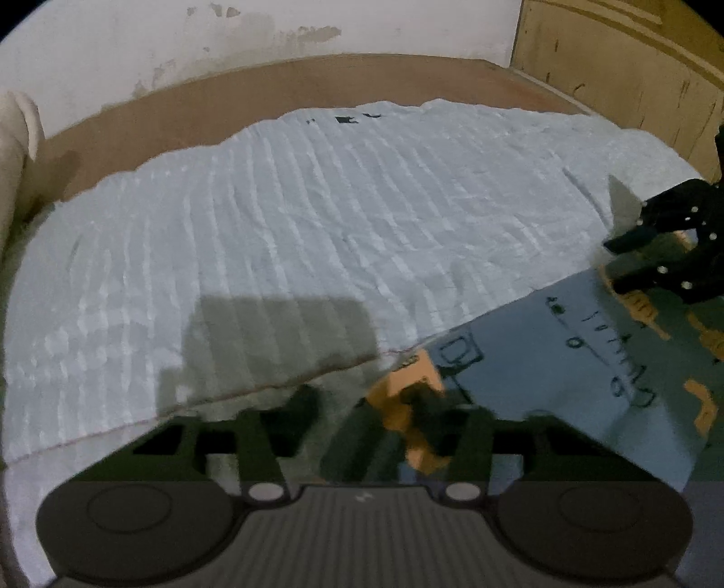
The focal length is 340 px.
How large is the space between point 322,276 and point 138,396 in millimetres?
126

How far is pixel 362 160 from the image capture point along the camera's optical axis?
0.274 m

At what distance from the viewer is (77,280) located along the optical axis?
0.186 m

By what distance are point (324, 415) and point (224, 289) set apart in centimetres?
9.8

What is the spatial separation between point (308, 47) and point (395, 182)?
3.102ft

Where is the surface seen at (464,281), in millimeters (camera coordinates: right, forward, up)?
(60, 198, 20)

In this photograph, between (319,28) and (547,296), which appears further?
(319,28)

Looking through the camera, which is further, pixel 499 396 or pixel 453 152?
pixel 453 152

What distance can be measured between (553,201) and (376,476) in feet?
0.897

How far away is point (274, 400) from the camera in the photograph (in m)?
0.149

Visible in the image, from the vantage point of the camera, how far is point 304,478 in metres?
0.125

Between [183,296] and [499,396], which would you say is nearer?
[499,396]

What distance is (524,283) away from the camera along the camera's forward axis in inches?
7.85

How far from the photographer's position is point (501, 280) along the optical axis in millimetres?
200

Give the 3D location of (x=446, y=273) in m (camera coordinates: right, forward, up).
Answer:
(0.049, 0.201, 0.024)

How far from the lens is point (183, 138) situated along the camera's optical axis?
0.447m

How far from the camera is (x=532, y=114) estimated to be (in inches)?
14.72
